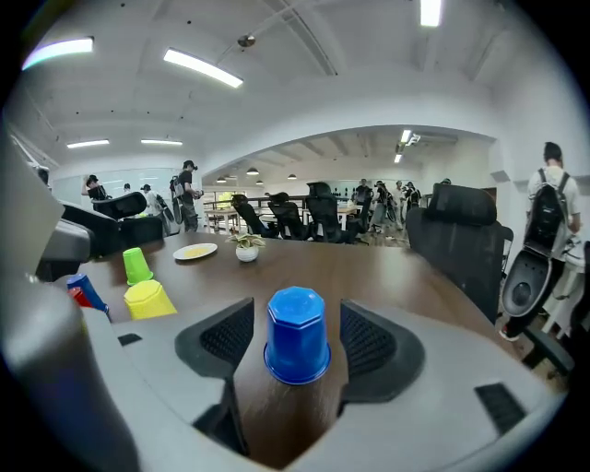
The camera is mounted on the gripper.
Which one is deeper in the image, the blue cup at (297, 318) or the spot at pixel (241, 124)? The farther one is the spot at pixel (241, 124).
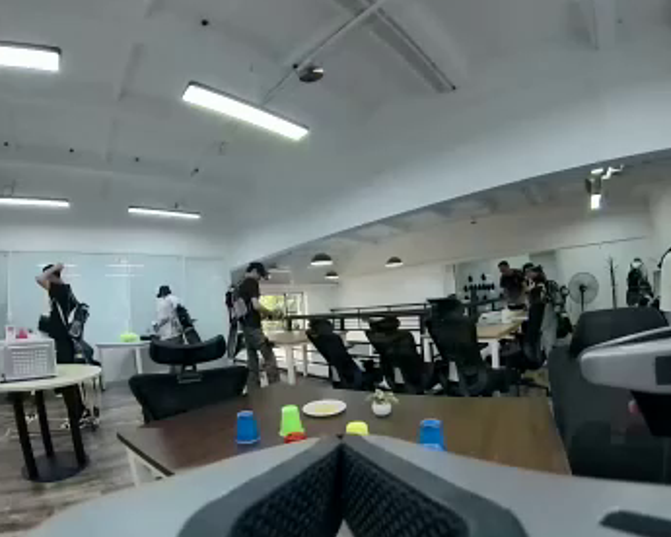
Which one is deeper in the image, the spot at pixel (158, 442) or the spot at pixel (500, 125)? The farther one is the spot at pixel (500, 125).
